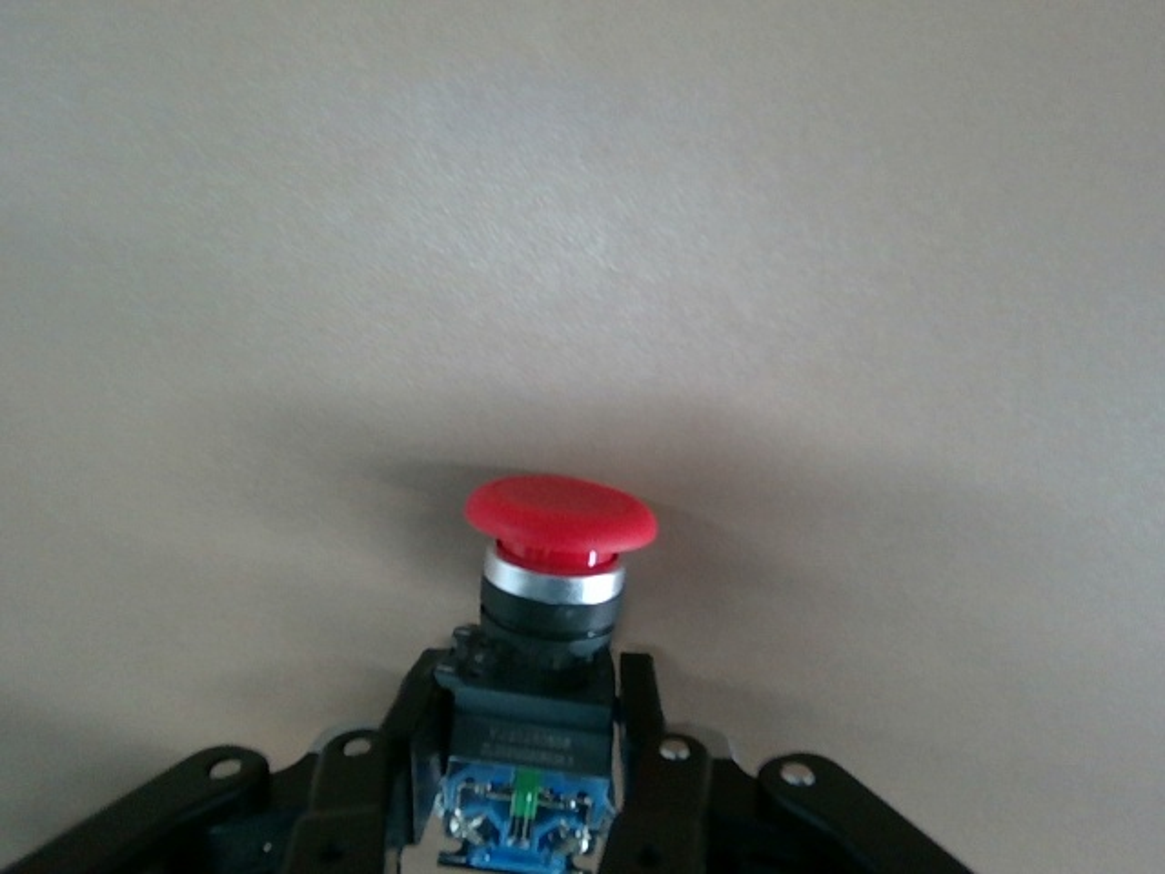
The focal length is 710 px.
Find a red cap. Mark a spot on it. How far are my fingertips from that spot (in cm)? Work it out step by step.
Where the fingertips would meet: at (540, 696), depth ≈ 16.4 cm
Red cap: at (565, 527), depth ≈ 14.5 cm
Forward = object depth − fingertip depth = 14.5 − 16.4 = -1.9 cm
Right of the fingertips ≈ 0.6 cm
Down from the fingertips ≈ -4.2 cm
Distance = √(forward² + right² + down²) = √((-1.9)² + 0.6² + (-4.2)²) = 4.6 cm
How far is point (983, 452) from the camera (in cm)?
15.9
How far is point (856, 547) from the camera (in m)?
0.163
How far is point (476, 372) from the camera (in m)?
0.161
